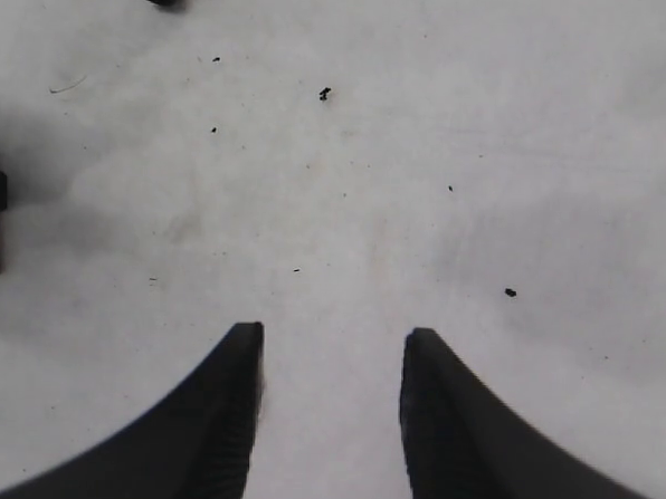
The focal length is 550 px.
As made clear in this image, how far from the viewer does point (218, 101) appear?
274mm

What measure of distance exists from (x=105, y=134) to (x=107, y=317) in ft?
0.31

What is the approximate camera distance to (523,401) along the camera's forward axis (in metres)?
0.23

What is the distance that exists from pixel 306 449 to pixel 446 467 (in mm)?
168

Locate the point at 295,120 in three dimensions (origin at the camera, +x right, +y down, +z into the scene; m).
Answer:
(-0.018, -0.063, 0.264)

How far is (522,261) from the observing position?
23.5 cm

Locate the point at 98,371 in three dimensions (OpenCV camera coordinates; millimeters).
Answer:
(-114, 59, 272)

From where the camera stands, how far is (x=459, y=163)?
24.5cm

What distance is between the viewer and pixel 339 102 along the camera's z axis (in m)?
0.26

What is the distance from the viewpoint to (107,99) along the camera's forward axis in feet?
0.95

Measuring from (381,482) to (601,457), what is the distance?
0.09 meters

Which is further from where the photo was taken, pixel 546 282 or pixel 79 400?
pixel 79 400

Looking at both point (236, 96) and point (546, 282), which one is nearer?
point (546, 282)

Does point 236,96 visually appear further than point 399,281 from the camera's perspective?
Yes

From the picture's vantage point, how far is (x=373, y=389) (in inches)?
9.54

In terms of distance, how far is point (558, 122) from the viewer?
23.8 centimetres

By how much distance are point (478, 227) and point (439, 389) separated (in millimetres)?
156

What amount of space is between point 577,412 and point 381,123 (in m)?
0.15

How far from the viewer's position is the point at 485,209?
9.46 inches

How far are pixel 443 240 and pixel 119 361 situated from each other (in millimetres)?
166

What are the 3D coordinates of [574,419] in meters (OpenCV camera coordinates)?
(0.097, 0.068, 0.224)
